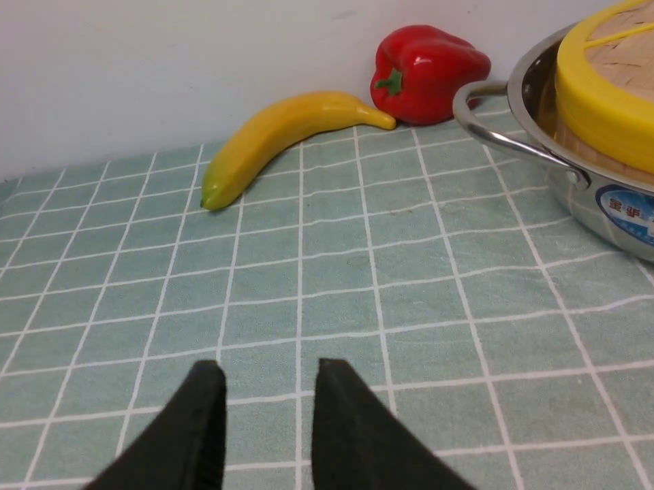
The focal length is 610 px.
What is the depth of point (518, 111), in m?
0.355
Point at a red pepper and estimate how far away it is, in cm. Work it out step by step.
Location: (427, 71)
Opposite edges: (399, 121), (449, 33)
Apparent span = sqrt((449 - 399)^2 + (121 - 33)^2) = 101 px
Actual span: about 7.8 cm
Distance = focal length * actual span / apparent span = 610 * 7.8 / 101 = 47.1 cm
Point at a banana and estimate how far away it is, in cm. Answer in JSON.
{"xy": [288, 139], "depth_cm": 52.9}
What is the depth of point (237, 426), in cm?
31.5
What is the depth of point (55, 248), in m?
0.497
